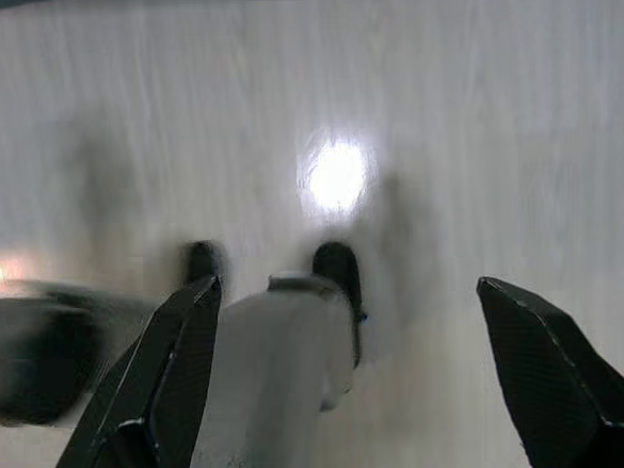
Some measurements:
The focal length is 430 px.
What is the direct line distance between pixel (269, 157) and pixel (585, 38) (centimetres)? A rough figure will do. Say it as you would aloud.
Forty-five centimetres
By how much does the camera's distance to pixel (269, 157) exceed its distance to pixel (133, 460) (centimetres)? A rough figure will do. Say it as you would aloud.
Fifty-six centimetres
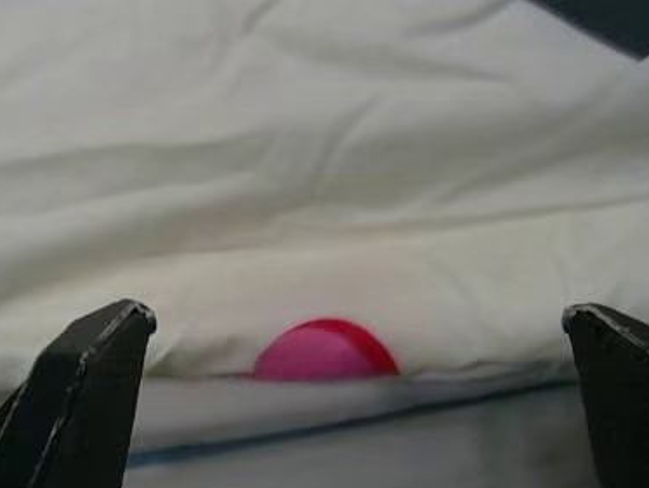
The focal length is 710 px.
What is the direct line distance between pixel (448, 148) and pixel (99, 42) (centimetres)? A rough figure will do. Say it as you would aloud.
Fourteen centimetres
